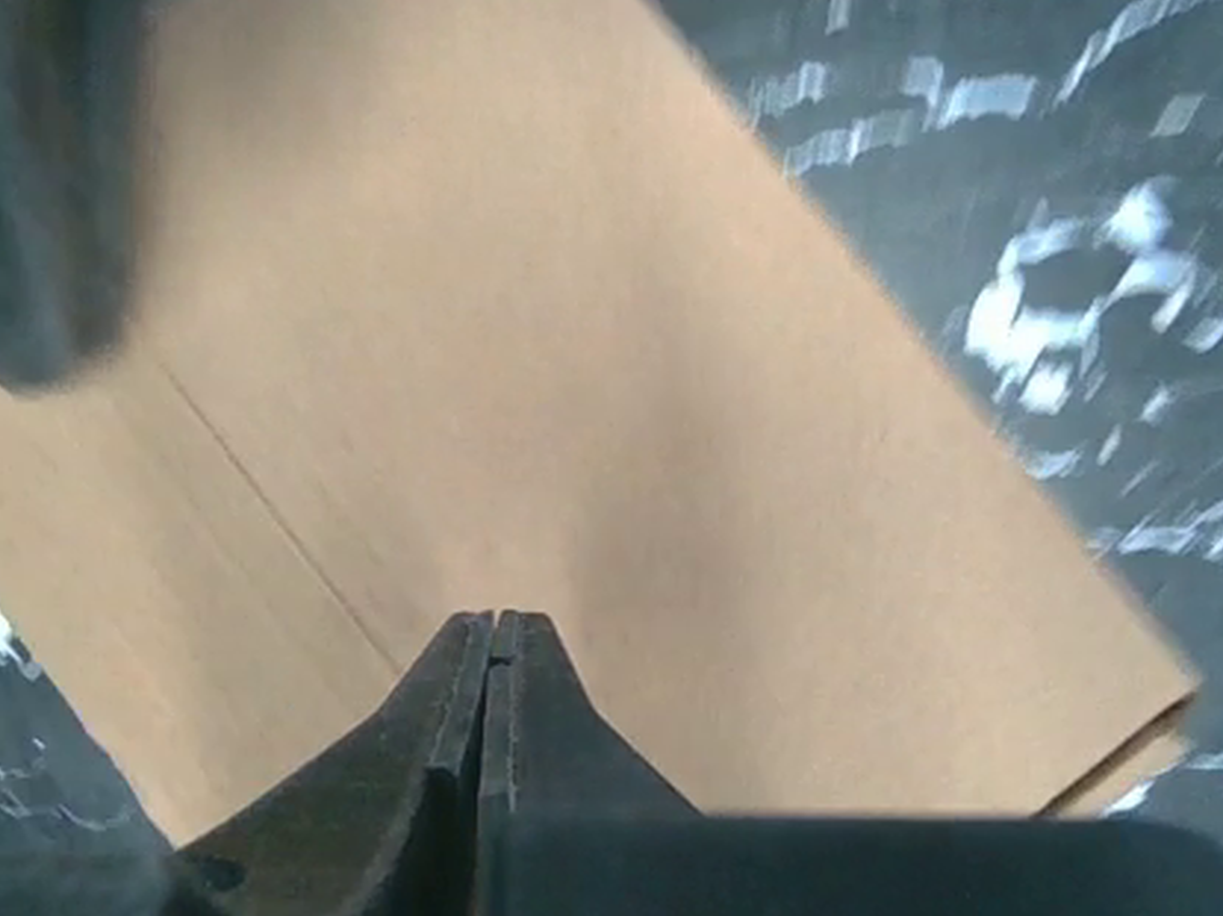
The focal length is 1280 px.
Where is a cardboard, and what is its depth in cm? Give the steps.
Pixel: (514, 372)
Edges: (135, 785), (833, 228)
Size in pixels = √((833 - 135)² + (785 - 228)²) = 893 px
Physical size ≈ 13.6 cm
Depth = focal length × physical size / size in pixels = 1280 × 13.6 / 893 = 19.5 cm
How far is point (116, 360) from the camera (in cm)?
19.4
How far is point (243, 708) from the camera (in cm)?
19.5
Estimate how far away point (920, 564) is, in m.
0.184
